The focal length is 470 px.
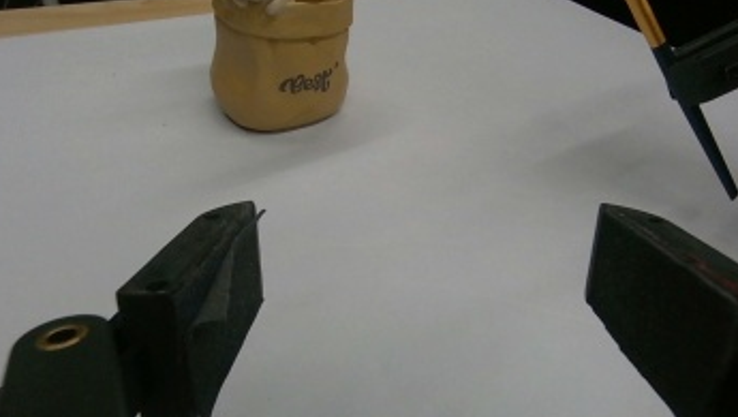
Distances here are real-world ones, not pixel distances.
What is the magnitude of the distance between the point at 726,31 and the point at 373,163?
19.2 centimetres

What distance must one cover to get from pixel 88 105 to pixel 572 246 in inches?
11.54

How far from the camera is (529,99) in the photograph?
36.9cm

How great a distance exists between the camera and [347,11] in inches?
10.37

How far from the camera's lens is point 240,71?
0.854 feet

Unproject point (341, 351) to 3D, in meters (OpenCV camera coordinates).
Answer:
(-0.011, 0.057, 0.185)

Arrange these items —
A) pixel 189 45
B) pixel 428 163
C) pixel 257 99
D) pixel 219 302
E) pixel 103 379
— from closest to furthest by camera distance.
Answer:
pixel 103 379 → pixel 219 302 → pixel 257 99 → pixel 428 163 → pixel 189 45

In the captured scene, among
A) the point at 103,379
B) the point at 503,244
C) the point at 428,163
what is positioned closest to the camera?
the point at 103,379

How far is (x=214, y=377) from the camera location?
0.077 metres

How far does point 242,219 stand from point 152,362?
0.102 feet

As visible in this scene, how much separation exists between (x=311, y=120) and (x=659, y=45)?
194 mm

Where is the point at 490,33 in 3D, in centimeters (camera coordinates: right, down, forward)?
(12.2, -17.5, 46.1)

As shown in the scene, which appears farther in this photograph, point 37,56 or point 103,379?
point 37,56

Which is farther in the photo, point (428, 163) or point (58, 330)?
point (428, 163)

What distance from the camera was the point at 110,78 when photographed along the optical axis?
1.006 ft

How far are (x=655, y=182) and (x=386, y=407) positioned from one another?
24.8 centimetres

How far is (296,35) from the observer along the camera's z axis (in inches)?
9.80

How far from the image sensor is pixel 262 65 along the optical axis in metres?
0.254

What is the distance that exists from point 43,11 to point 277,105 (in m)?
0.285

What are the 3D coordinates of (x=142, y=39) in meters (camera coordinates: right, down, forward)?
(-0.170, -0.127, 0.351)

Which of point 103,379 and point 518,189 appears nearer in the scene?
point 103,379

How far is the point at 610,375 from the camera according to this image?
0.194 meters

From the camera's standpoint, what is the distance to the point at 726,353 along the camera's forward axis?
0.216ft
